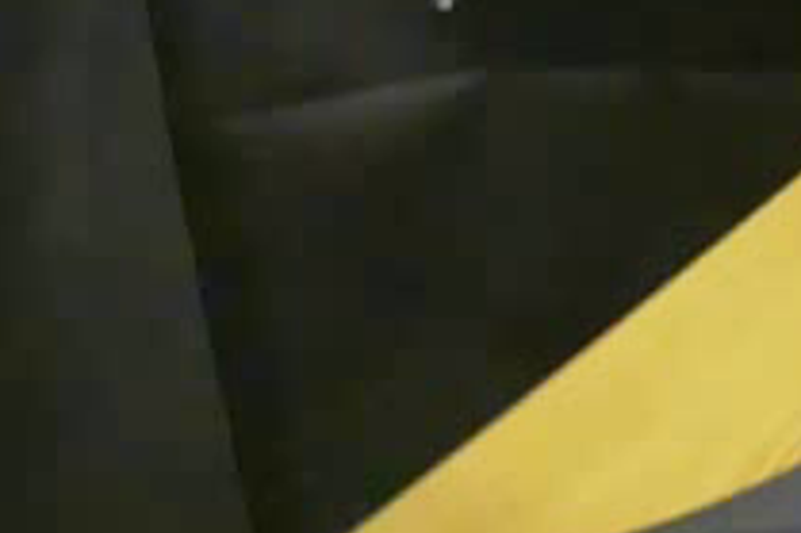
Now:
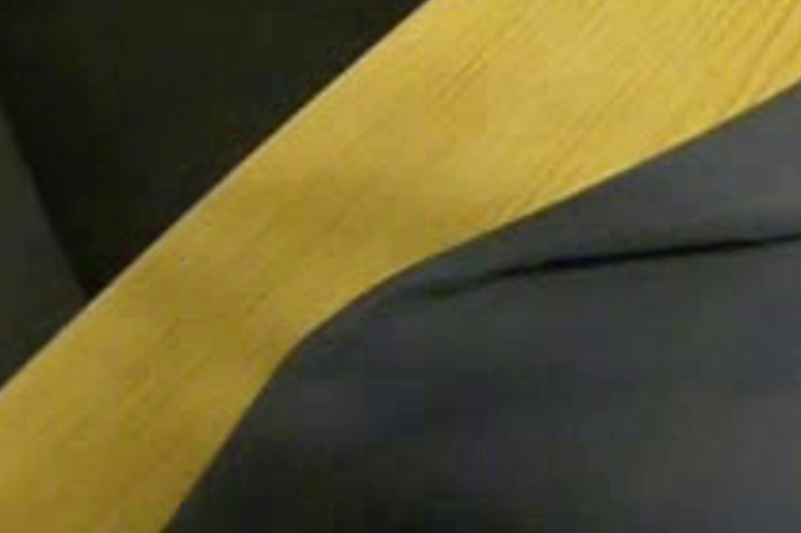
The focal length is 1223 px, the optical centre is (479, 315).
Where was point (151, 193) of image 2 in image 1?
[327, 472]
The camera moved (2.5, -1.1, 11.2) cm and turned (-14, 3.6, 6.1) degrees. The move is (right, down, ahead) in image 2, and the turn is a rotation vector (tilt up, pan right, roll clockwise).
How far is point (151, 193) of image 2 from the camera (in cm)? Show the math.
Match in image 1: (327, 472)
Lens distortion: too large to triangulate
Estimated depth ≈ 63.2 cm
